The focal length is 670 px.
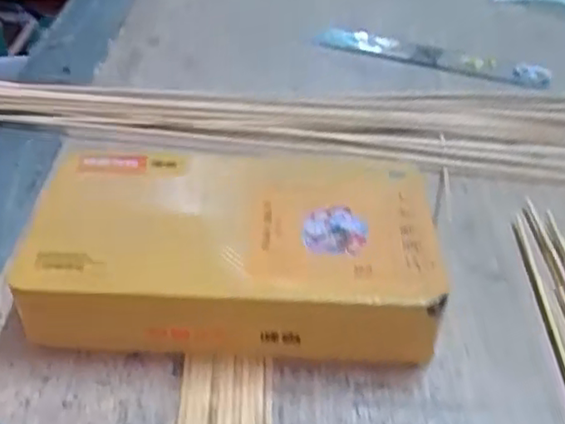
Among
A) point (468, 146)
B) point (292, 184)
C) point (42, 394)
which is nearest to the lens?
point (42, 394)

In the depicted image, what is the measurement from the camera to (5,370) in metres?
0.285

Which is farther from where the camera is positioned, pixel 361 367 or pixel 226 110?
pixel 226 110

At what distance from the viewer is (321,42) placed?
21.84 inches

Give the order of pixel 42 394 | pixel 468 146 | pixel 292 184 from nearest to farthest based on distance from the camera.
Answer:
pixel 42 394, pixel 292 184, pixel 468 146

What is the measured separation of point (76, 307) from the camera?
0.274 meters

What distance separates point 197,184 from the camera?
330 mm

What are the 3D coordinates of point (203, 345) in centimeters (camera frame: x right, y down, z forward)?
(-3.4, 5.7, 28.4)

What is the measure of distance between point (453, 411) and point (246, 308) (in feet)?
0.309

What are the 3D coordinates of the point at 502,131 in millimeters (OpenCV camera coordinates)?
(142, -52, 441)

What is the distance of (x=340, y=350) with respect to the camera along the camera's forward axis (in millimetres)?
286

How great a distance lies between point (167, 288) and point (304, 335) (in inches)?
2.40

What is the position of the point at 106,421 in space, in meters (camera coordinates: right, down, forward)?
(-0.071, 0.085, 0.265)

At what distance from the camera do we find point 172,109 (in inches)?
17.12

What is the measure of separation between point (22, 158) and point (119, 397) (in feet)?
0.637

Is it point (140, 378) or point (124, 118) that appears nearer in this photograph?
point (140, 378)

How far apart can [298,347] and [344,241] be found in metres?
0.052

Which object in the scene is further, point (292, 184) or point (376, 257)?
point (292, 184)

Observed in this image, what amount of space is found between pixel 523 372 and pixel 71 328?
0.197 metres

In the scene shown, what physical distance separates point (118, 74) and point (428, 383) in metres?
0.341

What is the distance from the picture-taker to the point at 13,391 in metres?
0.276

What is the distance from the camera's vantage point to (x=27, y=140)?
1.385 feet

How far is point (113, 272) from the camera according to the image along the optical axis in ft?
0.916
